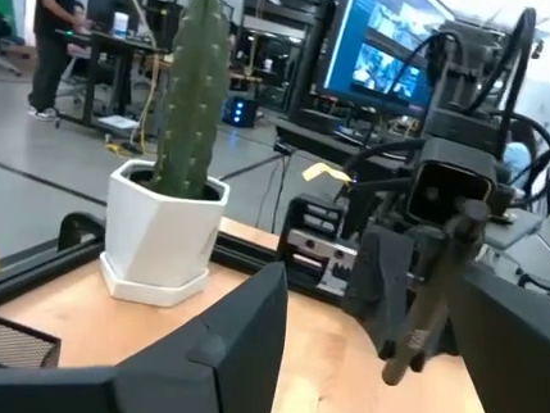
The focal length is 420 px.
> What's the distance from my viewpoint to point (101, 113)? (Unit: meters) A rough figure will do.
About 4.5 metres.
> What's the distance from my viewpoint to point (360, 117)? (Unit: meters) A rough figure will do.
About 1.3 metres.
> What's the distance from my viewpoint to point (276, 25)? (Unit: meters) A rough figure will do.
About 5.2 metres.
> What's the distance from my viewpoint to point (405, 7)? (Unit: meters) A rough figure will do.
About 1.3 metres.
